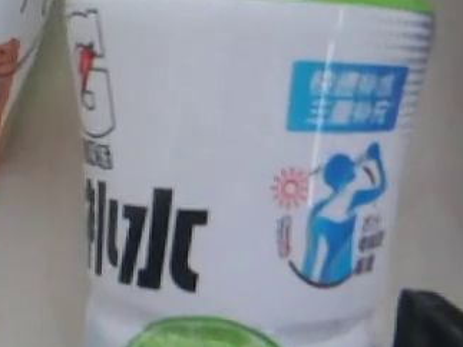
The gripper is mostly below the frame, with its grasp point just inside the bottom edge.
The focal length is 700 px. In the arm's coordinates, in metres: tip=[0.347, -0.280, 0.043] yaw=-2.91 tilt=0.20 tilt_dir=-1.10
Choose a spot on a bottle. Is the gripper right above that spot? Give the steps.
Bottle: pixel (215, 307)
Going straight down, the gripper lands at: (199, 338)
Gap right in the picture ≈ 0.003 m
Gap up in the picture ≈ 0.012 m
Picture right, in the arm's axes = (cos(yaw), sin(yaw)) = (cos(-2.91), sin(-2.91)) = (-0.973, -0.230)
Picture up, in the arm's axes = (-sin(yaw), cos(yaw)) = (0.230, -0.973)
Move = gap right × picture right + gap up × picture up = 0.003 × (-0.973, -0.230) + 0.012 × (0.230, -0.973) = (0.000, -0.012) m
Target = tip + move = (0.347, -0.280) + (0.000, -0.012) = (0.347, -0.292) m
Distance to move = √(0.000² + (-0.012)²) = 0.012 m
Lined up (within 0.02 m)? 0.012 < 0.02, so yes
